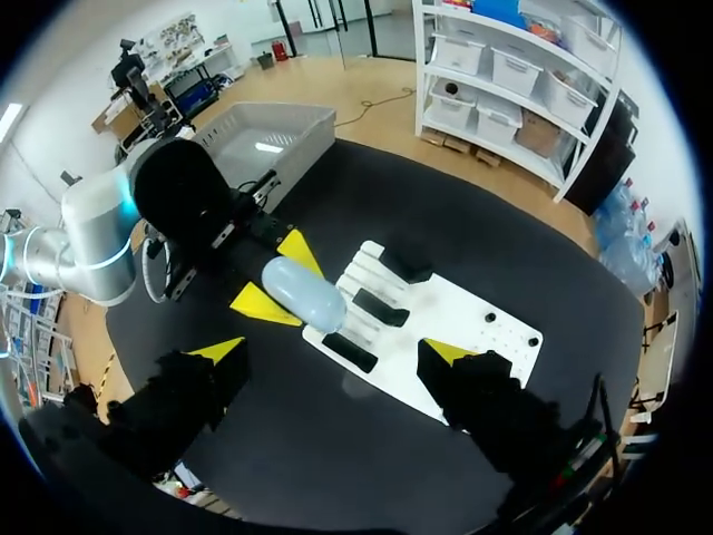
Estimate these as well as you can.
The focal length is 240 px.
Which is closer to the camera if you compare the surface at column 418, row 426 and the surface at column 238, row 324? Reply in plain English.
I'd say the surface at column 418, row 426.
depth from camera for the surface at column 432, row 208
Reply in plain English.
The camera is 337 millimeters from the surface at column 432, row 208.
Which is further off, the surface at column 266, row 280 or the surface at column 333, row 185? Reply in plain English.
It's the surface at column 333, row 185.
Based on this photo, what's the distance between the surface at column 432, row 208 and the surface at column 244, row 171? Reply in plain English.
Straight line: 388 millimeters.
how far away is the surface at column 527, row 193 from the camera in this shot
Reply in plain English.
Looks like 1151 millimeters.
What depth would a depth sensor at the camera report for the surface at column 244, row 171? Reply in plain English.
Approximately 456 millimeters.
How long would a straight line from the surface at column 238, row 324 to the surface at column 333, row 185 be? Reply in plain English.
About 268 millimeters apart.
